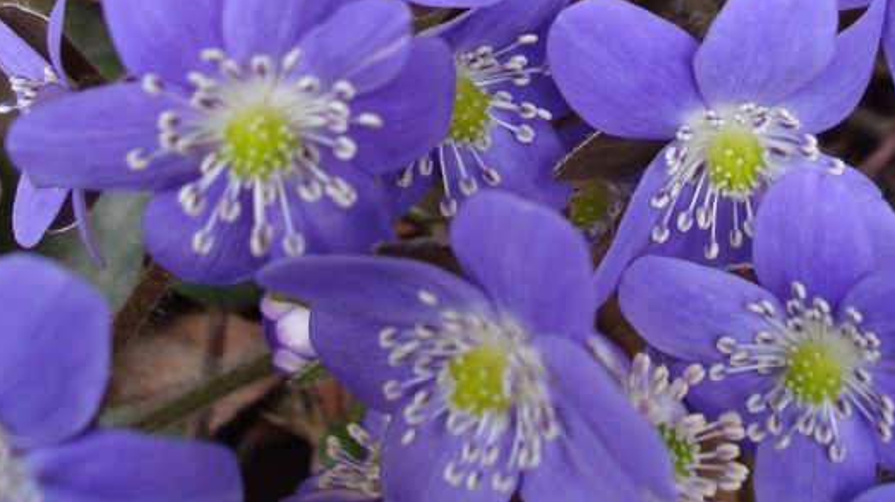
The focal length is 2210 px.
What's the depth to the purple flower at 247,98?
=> 5.2 inches
